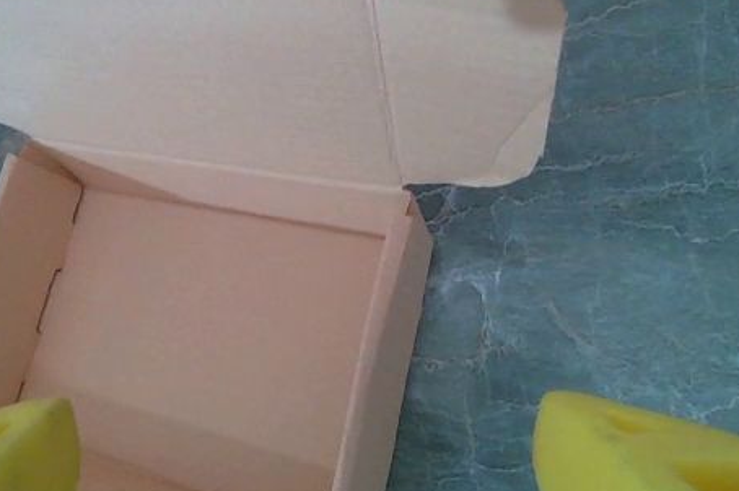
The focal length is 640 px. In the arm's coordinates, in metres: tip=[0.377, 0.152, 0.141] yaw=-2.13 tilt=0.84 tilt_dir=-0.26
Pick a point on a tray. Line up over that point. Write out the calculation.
Tray: at (214, 337)
Going straight down, the gripper lands at: (423, 417)
Offset right in the picture: about -0.074 m
Offset up in the picture: about 0.027 m
Picture right, in the arm's axes = (cos(yaw), sin(yaw)) = (cos(-2.13), sin(-2.13)) = (-0.531, -0.848)
Picture up, in the arm's axes = (-sin(yaw), cos(yaw)) = (0.848, -0.531)
Move = offset right * picture right + offset up * picture up = -0.074 * (-0.531, -0.848) + 0.027 * (0.848, -0.531) = (0.062, 0.048) m
Goal = tip + move = (0.377, 0.152) + (0.062, 0.048) = (0.439, 0.200) m
Length of the move = sqrt(0.062^2 + 0.048^2) = 0.078 m
Lined up before the move (within 0.02 m)? 0.078 >= 0.02, so no
